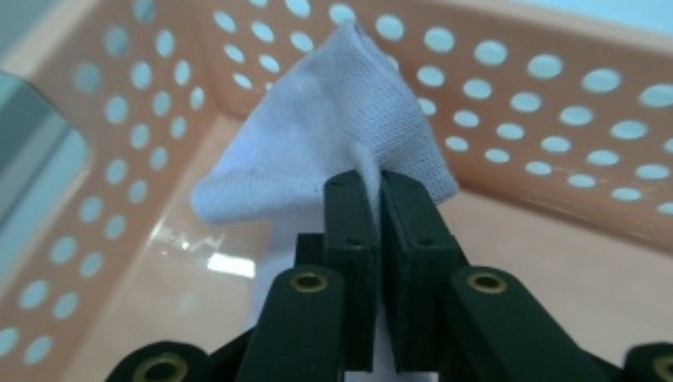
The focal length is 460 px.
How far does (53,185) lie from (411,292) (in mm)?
180

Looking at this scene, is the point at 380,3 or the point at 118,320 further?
the point at 118,320

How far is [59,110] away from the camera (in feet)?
0.416

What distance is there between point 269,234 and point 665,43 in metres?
0.137

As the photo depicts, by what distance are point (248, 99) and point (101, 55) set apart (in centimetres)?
6.9

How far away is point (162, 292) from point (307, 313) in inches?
4.91

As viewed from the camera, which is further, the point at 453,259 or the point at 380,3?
the point at 380,3

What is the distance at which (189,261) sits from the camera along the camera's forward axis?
0.176 metres

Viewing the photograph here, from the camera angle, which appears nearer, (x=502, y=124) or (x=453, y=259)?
(x=453, y=259)

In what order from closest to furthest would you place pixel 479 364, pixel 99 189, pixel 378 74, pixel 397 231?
pixel 479 364
pixel 397 231
pixel 378 74
pixel 99 189

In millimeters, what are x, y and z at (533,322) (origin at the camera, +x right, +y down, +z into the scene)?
(27, 18, 62)

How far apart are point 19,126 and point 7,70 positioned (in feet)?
0.049

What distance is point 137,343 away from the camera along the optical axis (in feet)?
0.536

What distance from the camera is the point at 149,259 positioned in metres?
0.176

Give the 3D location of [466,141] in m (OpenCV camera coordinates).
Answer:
(0.047, -0.018, 0.164)

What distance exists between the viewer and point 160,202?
0.596 ft

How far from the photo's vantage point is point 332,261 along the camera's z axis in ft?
0.256

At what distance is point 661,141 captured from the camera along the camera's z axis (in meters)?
0.132

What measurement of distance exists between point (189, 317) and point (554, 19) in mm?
151

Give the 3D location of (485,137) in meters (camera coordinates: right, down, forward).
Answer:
(0.052, -0.019, 0.159)

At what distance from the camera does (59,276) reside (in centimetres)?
14.4

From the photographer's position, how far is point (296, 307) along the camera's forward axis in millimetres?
66

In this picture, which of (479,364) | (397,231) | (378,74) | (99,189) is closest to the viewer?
(479,364)
